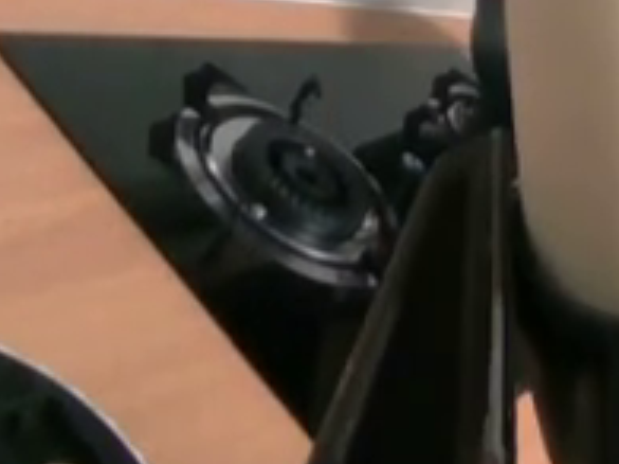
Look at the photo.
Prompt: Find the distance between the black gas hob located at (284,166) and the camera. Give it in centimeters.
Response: ~82.2cm.

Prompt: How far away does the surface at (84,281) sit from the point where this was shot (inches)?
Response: ~25.5in.

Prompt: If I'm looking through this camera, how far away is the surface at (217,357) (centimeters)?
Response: ~66.4cm.

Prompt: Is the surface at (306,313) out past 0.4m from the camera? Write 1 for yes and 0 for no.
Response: 1

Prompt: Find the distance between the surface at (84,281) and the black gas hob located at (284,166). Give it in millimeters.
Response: ~223mm.

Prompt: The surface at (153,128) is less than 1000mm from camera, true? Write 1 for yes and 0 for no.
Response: 1

